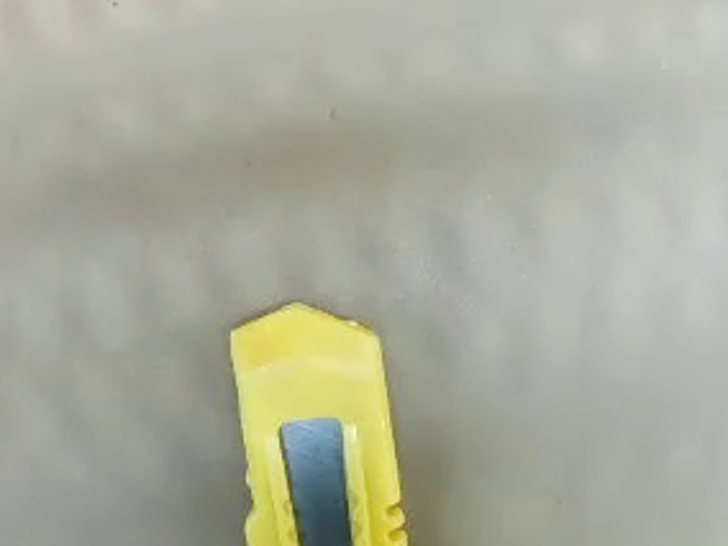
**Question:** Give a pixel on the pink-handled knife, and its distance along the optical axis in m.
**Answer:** I don't see a pink-handled knife.

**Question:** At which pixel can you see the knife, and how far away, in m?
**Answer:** column 331, row 526, 0.130 metres

